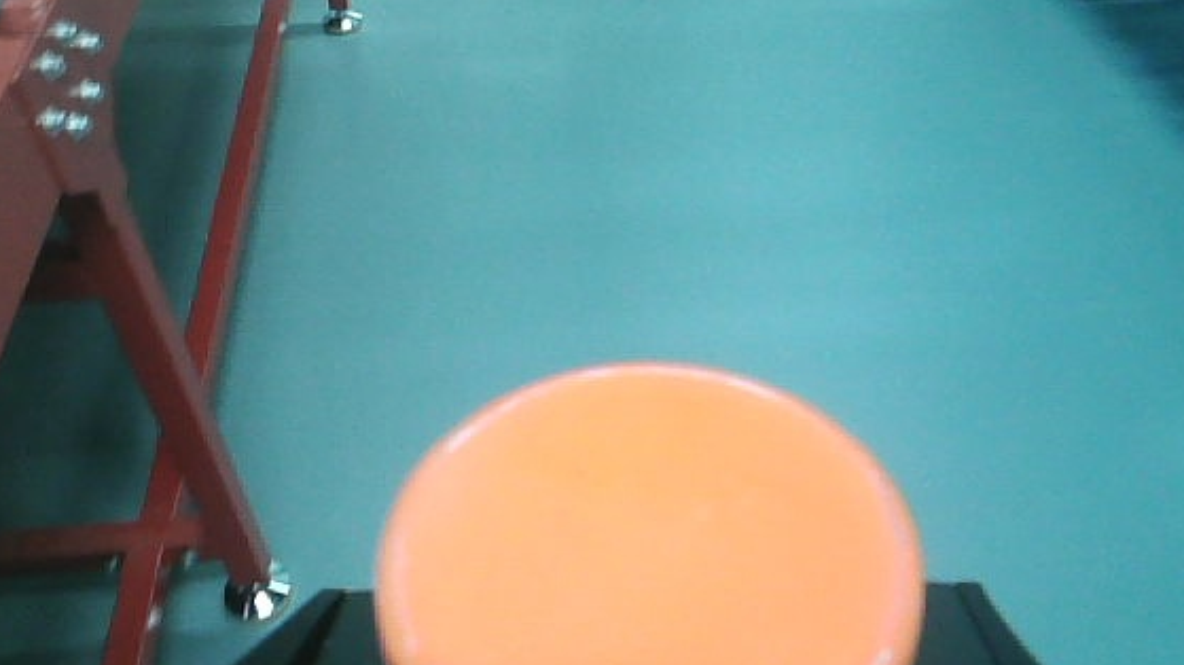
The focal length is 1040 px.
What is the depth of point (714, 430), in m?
0.11
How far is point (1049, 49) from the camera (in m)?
2.25
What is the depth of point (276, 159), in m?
1.90
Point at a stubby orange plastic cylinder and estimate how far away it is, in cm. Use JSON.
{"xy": [647, 553], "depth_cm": 9.8}
